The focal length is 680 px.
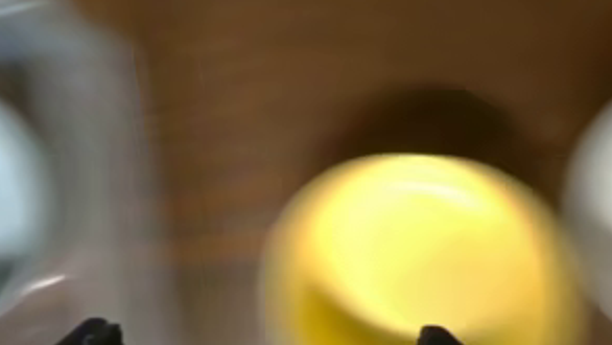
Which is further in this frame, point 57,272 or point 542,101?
point 57,272

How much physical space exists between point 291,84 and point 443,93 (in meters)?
0.07

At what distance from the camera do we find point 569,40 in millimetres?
318

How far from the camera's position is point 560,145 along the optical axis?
322 millimetres

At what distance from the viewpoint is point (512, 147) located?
0.33m

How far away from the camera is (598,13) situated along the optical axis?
31.6 centimetres

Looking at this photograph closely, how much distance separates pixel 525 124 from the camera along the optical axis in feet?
1.06

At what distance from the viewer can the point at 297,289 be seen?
0.34m

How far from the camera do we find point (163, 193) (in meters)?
0.35

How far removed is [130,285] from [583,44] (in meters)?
0.25

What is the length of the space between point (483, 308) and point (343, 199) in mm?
83

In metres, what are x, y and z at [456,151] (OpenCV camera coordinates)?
(0.071, -0.010, 0.329)

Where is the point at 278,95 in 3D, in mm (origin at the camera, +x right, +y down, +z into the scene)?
(-14, -39, 340)

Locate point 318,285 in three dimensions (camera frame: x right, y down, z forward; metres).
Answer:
(0.005, 0.055, 0.341)

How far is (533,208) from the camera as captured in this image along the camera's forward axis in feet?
1.07

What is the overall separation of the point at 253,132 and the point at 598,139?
0.533ft

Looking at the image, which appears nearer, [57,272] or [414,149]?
[414,149]

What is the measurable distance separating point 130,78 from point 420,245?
171mm

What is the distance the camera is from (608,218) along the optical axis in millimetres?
320

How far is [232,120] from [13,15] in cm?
13.8
